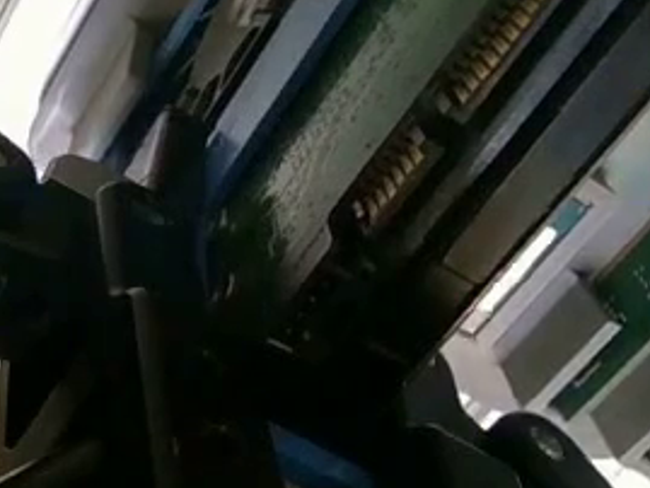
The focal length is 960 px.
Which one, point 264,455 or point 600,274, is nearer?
point 264,455

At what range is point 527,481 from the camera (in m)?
0.115

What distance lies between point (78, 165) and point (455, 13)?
5.4 cm

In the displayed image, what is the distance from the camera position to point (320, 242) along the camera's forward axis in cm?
10.7

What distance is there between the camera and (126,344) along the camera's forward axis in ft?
0.297

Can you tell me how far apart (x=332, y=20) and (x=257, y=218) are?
2.7 centimetres

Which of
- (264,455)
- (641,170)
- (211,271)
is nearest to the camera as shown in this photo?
(264,455)

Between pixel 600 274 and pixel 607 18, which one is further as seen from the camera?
pixel 600 274

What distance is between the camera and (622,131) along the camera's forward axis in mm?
102

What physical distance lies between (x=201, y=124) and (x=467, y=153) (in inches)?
2.24

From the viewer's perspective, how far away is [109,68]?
0.219 metres

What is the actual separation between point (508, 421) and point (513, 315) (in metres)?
0.150

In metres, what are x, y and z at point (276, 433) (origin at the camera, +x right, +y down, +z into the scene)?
(-0.005, 0.021, 0.106)

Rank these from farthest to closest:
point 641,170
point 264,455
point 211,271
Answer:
point 641,170 → point 211,271 → point 264,455

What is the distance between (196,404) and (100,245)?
29 millimetres

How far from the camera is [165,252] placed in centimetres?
11.3

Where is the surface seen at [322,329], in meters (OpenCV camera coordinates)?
(-0.001, 0.010, 0.110)

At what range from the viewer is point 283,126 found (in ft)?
0.415

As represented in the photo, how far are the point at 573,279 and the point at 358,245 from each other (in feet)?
0.562

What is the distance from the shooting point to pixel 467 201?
0.346 ft

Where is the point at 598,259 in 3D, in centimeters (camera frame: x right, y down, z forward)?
(7.1, 0.4, 26.4)

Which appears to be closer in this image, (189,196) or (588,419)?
(189,196)

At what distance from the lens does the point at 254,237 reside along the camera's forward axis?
0.393ft
